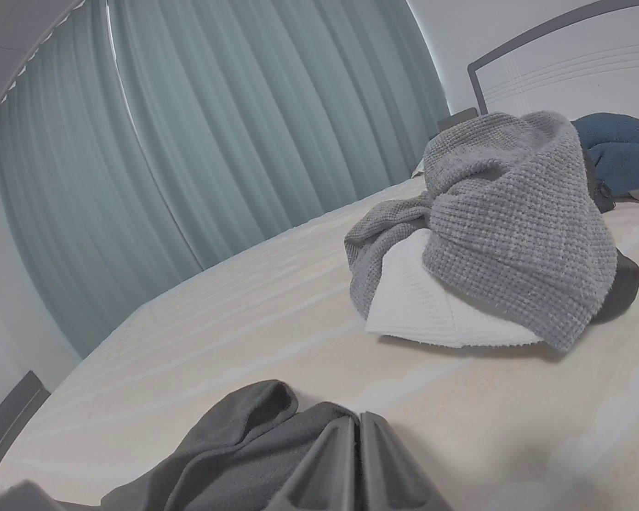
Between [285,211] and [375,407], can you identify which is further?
[285,211]

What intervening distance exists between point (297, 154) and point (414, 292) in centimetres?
126.9

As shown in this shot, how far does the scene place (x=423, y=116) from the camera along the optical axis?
4.134 ft

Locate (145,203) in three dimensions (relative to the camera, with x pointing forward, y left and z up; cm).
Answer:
(126.5, 102.6, 33.4)

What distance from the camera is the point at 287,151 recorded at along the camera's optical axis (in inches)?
48.96

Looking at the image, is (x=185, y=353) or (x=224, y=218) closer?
(x=185, y=353)

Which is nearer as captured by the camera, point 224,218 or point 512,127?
point 512,127

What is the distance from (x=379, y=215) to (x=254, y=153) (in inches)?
47.24

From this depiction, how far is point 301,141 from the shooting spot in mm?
1233

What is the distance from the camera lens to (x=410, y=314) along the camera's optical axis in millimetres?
120

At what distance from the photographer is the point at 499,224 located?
8.2 centimetres

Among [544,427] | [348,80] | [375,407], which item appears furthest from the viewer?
[348,80]

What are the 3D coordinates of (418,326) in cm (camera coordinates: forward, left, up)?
(11.4, -5.2, -3.6)

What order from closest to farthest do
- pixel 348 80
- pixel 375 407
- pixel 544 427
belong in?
1. pixel 544 427
2. pixel 375 407
3. pixel 348 80

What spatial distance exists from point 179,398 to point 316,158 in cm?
126.3

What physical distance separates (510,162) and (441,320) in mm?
90

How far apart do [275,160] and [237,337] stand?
1183mm

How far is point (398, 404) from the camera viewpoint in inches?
3.78

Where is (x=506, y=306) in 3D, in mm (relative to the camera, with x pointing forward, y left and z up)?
(80, -78, -19)

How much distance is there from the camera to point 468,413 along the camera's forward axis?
0.246 ft

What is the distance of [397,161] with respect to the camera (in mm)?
1310

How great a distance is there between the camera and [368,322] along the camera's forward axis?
14.1 centimetres

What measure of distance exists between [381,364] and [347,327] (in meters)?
0.051
